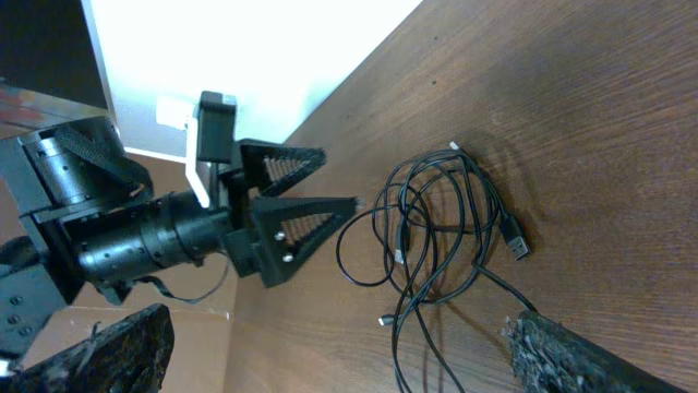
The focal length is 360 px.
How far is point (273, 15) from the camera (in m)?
0.470
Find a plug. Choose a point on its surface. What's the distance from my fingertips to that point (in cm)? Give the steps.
Where the fingertips would meet: pixel (345, 326), depth ≈ 9.5 cm
Plug: pixel (509, 228), depth ≈ 25.5 cm
Forward = object depth - fingertip depth = 25.5 - 9.5 = 16.0 cm
Right of the fingertips ≈ 11.9 cm
Down from the fingertips ≈ -1.1 cm
Straight-line distance = √(forward² + right² + down²) = √(16.0² + 11.9² + (-1.1)²) = 20.0 cm
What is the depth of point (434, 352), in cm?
30.1
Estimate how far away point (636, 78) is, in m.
0.204
